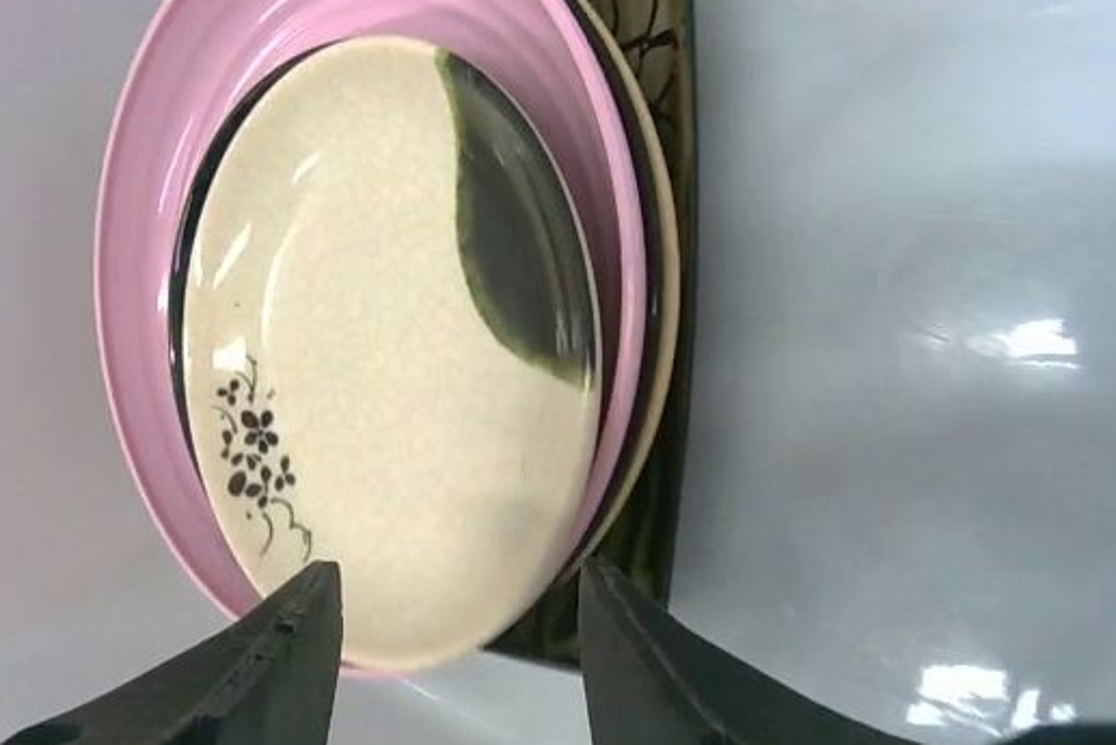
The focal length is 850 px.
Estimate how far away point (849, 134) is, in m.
0.191
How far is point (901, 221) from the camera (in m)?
0.187
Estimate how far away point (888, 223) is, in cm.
18.8
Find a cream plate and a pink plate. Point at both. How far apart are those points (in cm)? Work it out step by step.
Cream plate: at (391, 331), depth ≈ 20.8 cm
Pink plate: at (247, 7), depth ≈ 22.7 cm
Difference in the image plane ≈ 10.0 cm
Depth difference = 22.7 − 20.8 = 1.9 cm
Straight-line distance = √(difference in the image plane² + depth difference²) = √(10.0² + 1.9²) = 10.2 cm
